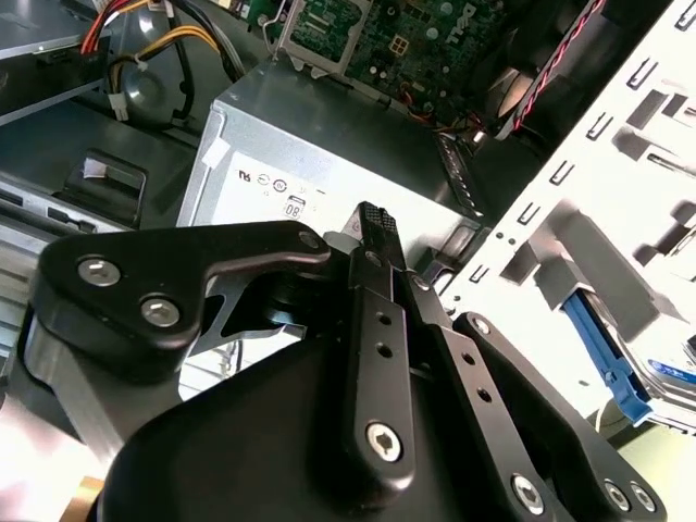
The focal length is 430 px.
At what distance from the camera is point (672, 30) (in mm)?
151

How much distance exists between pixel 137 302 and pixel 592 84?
183 mm

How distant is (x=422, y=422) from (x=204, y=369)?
0.477 m

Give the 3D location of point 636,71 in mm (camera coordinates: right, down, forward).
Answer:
(108, -70, 158)

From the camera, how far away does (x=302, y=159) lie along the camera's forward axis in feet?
0.653

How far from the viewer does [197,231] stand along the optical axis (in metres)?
0.096

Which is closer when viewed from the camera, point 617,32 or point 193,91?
point 617,32

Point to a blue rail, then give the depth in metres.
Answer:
[600, 350], 0.328 metres

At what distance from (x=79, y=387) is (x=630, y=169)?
0.406 m

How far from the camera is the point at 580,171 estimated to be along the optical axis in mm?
181

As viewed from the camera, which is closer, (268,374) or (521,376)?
(268,374)

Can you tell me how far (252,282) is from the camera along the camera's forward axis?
10.7cm

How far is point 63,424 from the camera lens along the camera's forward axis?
3.12 inches

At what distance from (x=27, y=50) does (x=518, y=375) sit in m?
0.285

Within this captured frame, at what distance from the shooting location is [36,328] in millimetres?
72

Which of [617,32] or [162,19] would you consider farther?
[162,19]

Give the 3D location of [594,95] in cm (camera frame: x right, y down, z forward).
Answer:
(9.8, -6.5, 16.8)

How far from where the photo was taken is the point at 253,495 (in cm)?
5.6
